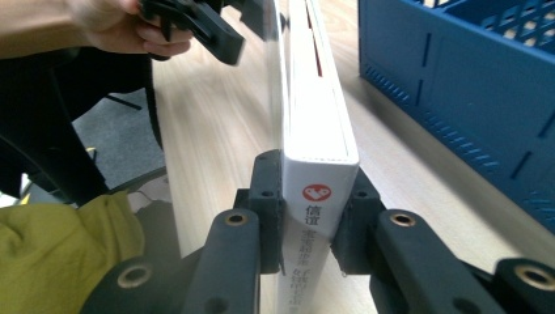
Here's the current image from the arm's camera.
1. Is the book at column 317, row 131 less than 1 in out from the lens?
No.
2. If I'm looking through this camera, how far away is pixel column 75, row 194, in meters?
Approximately 0.487 m.
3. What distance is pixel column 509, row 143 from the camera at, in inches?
Approximately 6.1 in.
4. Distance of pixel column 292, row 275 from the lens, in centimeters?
Approximately 10.0 cm.
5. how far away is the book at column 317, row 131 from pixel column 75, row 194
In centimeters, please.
Approximately 55.2 cm.
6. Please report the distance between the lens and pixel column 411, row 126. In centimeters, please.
Approximately 23.2 cm.
